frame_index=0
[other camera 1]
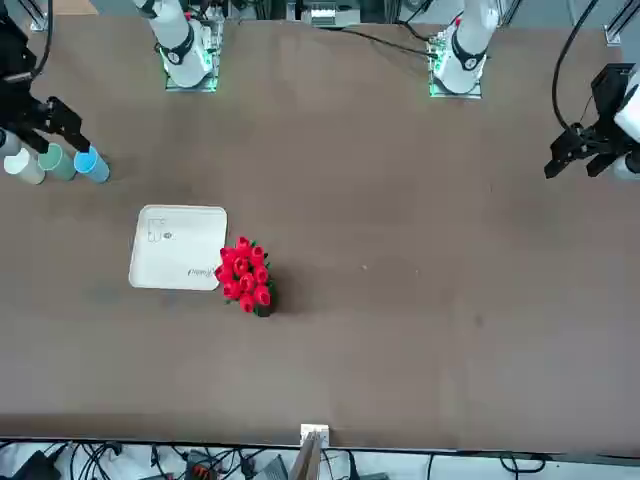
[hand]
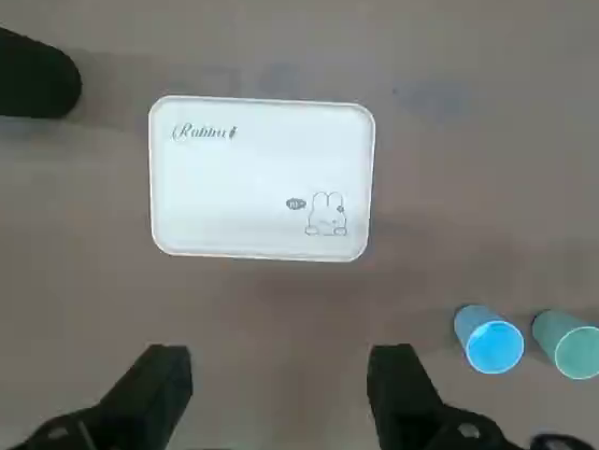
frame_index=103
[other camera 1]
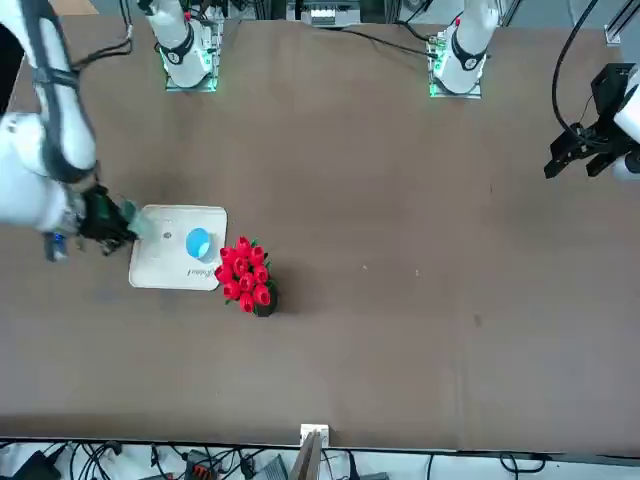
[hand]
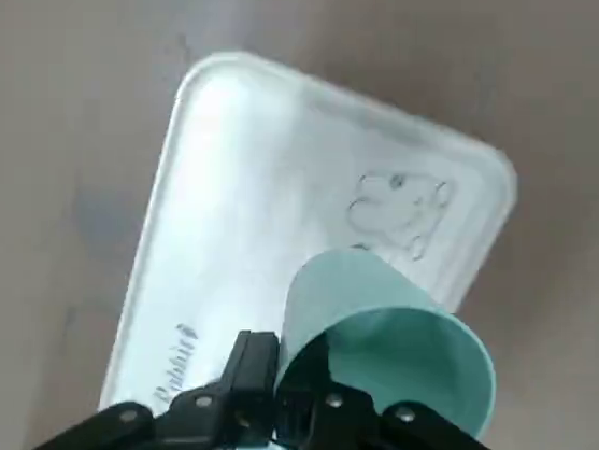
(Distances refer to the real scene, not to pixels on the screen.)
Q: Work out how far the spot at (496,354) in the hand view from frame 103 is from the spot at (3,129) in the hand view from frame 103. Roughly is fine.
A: 38 cm.
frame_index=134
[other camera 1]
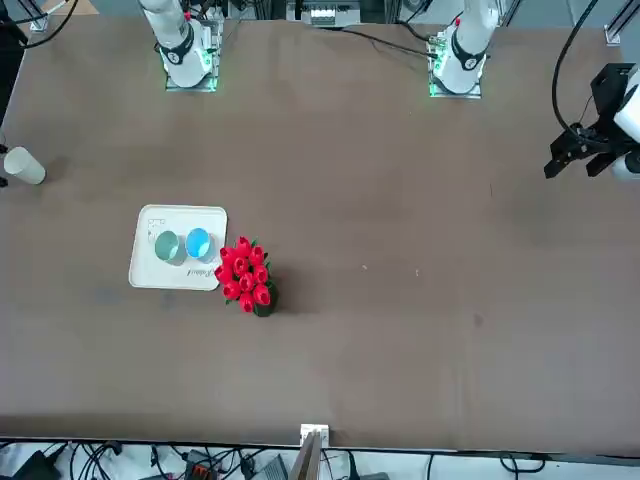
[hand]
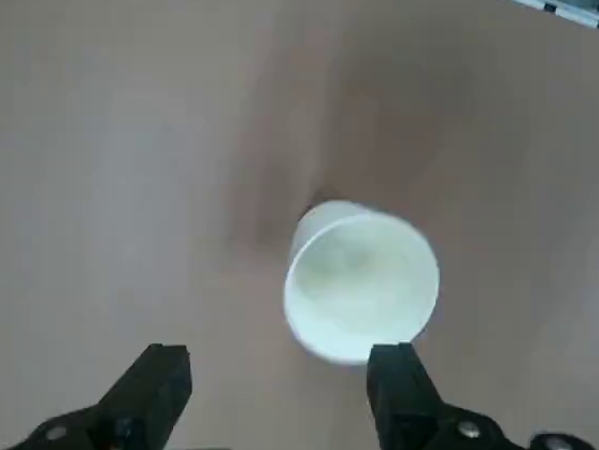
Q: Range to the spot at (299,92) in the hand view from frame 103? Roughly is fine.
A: 25 cm.
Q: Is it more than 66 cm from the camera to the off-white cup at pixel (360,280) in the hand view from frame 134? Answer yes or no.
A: No.
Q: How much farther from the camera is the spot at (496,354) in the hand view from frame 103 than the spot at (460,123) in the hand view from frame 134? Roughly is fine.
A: 5 cm.
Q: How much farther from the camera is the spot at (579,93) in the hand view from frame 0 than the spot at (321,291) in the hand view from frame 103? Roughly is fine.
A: 40 cm.
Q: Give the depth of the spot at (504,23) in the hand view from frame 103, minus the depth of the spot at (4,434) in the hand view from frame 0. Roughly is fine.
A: -44 cm.
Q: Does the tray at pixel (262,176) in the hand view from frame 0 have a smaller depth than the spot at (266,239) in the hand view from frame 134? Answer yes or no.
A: No.
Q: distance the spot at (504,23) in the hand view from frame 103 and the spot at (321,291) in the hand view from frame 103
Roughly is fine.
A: 20 cm.
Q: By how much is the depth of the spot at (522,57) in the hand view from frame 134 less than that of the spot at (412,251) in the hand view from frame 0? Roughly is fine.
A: 34 cm.
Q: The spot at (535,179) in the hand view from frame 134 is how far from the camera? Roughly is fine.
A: 29 cm.
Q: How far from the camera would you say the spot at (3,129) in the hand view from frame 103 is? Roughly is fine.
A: 25 cm.
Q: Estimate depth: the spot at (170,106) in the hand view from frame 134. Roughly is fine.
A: 25 cm.
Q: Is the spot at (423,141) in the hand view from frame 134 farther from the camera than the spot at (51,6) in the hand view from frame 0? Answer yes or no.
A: No.
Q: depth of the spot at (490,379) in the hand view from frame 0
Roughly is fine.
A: 65 cm.
